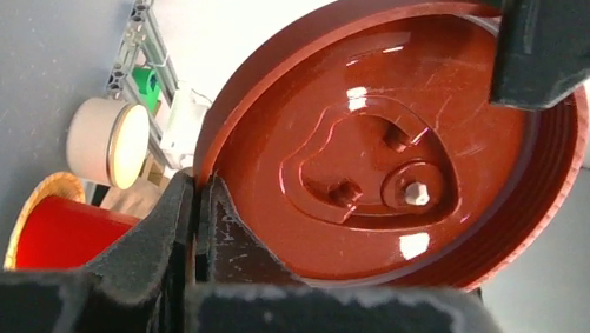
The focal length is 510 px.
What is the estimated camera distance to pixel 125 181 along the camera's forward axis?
2.193 feet

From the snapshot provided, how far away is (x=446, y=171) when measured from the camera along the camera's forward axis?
0.564ft

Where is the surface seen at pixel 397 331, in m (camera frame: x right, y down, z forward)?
(0.006, 0.010, 0.034)

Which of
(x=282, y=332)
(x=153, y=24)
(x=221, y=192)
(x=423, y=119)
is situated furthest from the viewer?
(x=153, y=24)

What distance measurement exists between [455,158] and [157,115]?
0.832m

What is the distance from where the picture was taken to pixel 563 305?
7.459 feet

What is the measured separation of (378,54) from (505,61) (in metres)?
0.034

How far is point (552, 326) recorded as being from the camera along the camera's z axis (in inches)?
88.66

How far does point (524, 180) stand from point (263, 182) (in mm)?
87

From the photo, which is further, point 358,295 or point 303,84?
point 303,84

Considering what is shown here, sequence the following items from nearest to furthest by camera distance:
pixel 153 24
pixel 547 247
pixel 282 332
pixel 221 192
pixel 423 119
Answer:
pixel 282 332 < pixel 221 192 < pixel 423 119 < pixel 153 24 < pixel 547 247

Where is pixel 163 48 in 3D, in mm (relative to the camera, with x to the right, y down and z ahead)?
(-235, -209, 871)

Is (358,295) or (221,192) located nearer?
(358,295)

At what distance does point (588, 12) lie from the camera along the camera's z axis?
118 mm

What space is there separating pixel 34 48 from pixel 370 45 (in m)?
0.475

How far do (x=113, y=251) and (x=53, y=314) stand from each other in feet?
0.188

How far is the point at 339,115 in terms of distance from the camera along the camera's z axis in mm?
152

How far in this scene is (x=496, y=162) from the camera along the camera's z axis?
175 millimetres

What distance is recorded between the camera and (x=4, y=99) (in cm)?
46.6

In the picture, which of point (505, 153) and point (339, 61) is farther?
point (505, 153)

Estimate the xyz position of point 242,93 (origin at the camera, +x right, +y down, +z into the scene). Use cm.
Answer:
(-1.4, -1.9, 12.8)

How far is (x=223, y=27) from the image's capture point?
3.455ft

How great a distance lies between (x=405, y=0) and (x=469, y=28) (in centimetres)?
2.8
